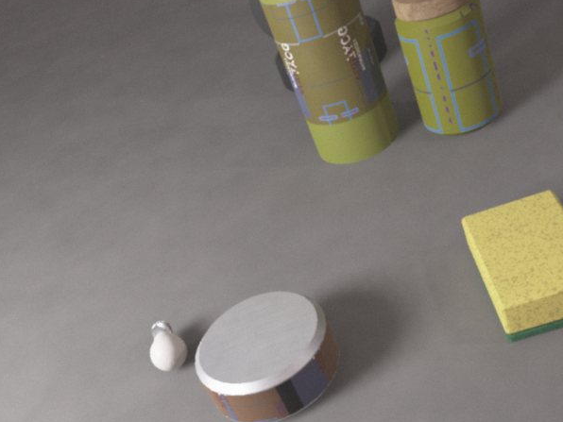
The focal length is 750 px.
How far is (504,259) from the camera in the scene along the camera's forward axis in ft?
1.442

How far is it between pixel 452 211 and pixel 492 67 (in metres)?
0.138

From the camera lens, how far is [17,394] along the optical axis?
0.555 meters

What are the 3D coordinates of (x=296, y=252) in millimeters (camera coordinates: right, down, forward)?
(11, 32, 574)

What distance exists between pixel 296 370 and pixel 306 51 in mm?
280

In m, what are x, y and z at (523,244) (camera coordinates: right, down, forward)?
(0.144, 0.020, 0.444)

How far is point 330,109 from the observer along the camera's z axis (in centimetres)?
62.7

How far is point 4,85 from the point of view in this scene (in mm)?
1270

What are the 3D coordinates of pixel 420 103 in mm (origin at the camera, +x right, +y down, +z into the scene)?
(116, -90, 627)

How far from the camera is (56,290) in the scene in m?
0.658

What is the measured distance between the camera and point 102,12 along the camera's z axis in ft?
4.740

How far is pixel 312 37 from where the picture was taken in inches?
23.30

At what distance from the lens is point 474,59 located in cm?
58.7

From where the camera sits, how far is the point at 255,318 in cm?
46.9

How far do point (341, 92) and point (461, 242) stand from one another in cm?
17.3
